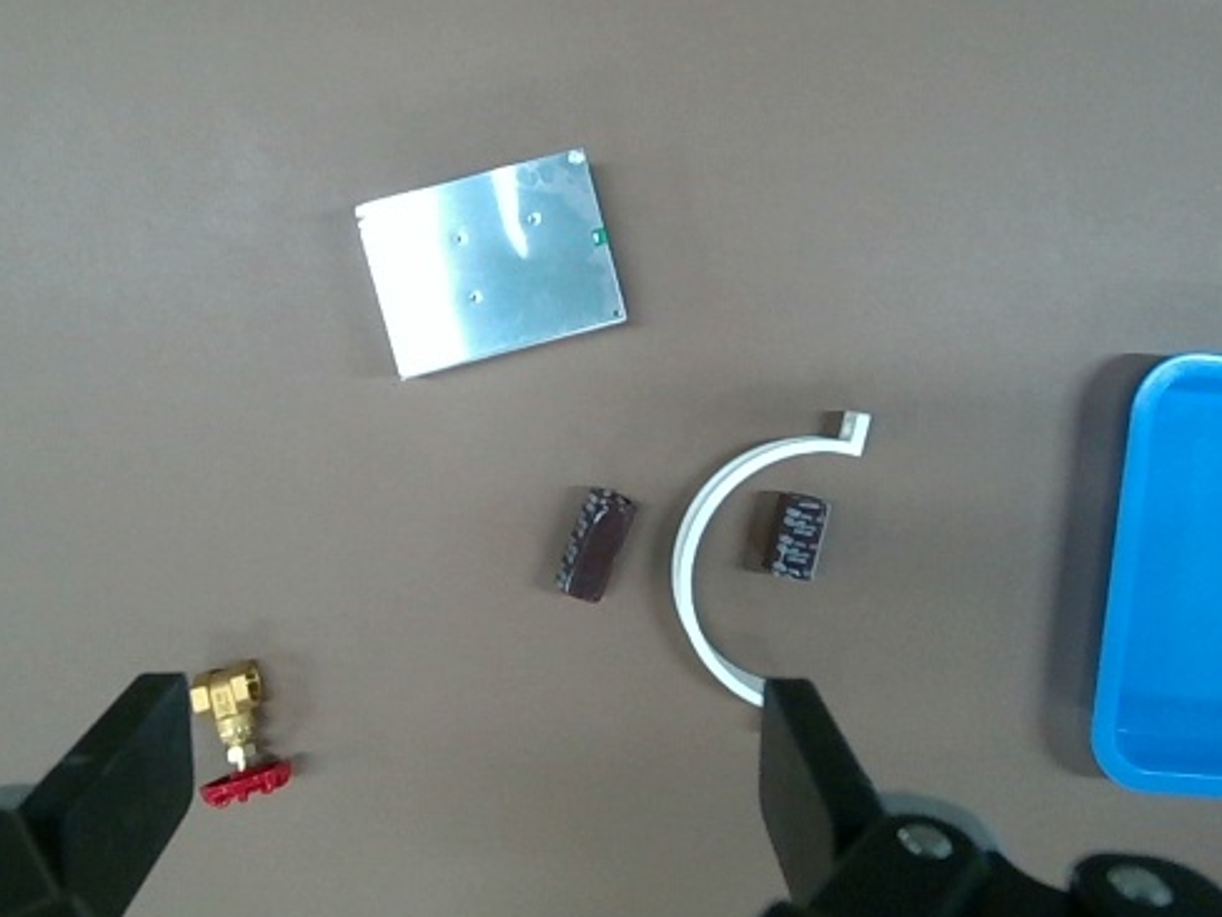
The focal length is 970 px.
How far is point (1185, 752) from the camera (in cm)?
58.8
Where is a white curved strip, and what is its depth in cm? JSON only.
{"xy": [847, 442], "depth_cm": 56.3}
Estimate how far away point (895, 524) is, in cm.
59.0
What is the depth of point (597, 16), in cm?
56.8
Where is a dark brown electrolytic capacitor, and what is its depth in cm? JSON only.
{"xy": [597, 539], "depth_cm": 55.9}
